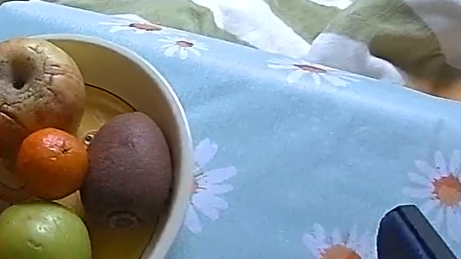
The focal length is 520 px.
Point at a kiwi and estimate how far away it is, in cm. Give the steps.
Location: (128, 179)
Endpoints: (87, 169), (171, 169)
Size in pixels = 171 - 87 = 84 px
Real size ≈ 4.2 cm
Depth = focal length * real size / size in pixels = 520 * 4.2 / 84 = 26.0 cm
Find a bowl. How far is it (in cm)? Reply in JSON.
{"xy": [119, 81], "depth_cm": 31.6}
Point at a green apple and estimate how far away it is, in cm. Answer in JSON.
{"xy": [40, 244], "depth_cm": 22.2}
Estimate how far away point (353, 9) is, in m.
0.489
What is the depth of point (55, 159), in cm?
24.3
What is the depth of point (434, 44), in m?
0.471
